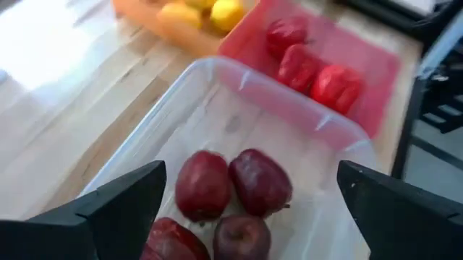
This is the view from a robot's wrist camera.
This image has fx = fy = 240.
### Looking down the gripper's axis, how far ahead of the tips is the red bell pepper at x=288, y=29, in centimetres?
33.7 cm

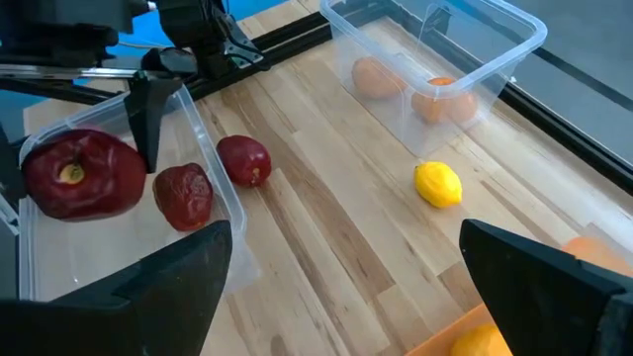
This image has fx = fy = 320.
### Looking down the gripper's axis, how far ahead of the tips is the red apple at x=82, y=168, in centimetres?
11.0 cm

